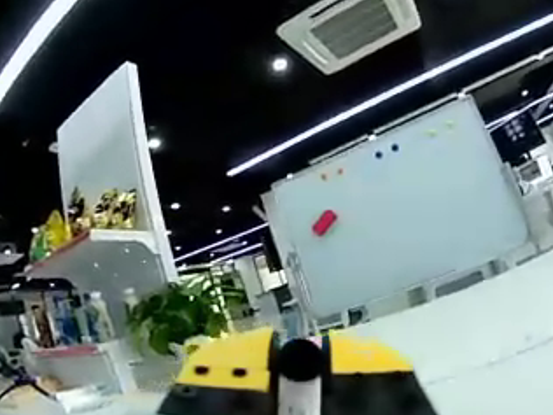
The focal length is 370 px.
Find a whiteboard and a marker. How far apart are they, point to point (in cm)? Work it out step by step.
Whiteboard: pixel (424, 198), depth ≈ 129.8 cm
Marker: pixel (300, 359), depth ≈ 10.2 cm
Gap across the image ≈ 44.5 cm
Depth gap = 129.8 − 10.2 = 119.6 cm
Total distance = √(gap across the image² + depth gap²) = √(44.5² + 119.6²) = 127.6 cm
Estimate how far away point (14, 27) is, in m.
1.862
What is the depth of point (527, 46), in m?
4.452
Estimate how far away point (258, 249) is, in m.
5.590
